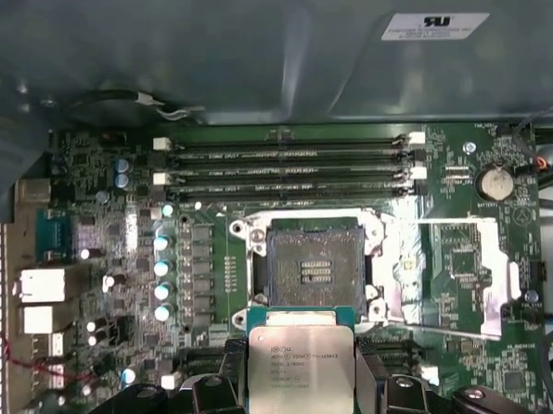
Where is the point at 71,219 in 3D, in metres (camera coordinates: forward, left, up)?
(0.223, 0.124, -0.008)

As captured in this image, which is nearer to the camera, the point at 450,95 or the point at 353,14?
the point at 353,14

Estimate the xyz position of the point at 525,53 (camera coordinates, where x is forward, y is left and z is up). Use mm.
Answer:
(140, -96, 59)

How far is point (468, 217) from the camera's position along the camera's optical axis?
0.228m

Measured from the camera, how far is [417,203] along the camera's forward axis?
0.745 feet

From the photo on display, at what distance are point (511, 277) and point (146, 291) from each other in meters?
0.199

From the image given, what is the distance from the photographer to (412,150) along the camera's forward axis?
0.214 metres

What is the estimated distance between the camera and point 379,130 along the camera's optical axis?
22.6 cm

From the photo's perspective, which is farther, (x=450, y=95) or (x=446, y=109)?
(x=446, y=109)

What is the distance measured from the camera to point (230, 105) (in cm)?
19.7

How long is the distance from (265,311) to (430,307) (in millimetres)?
125

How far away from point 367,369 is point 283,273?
0.100 meters

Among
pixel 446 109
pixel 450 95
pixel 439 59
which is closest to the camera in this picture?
pixel 439 59

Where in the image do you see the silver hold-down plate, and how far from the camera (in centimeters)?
(492,270), 18.3 centimeters

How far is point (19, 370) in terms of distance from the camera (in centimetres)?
19.2

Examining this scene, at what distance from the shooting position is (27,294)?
0.191m

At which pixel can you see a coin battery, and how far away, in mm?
(493, 180), 223 mm

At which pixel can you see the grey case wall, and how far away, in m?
[263, 48], 0.134 m

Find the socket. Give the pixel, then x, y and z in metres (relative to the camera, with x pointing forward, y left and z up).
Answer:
[316,266], at (0.222, -0.024, -0.036)

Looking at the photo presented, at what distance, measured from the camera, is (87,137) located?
225mm

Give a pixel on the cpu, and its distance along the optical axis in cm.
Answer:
(301, 375), 14.6 cm

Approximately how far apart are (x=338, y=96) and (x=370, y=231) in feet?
0.269
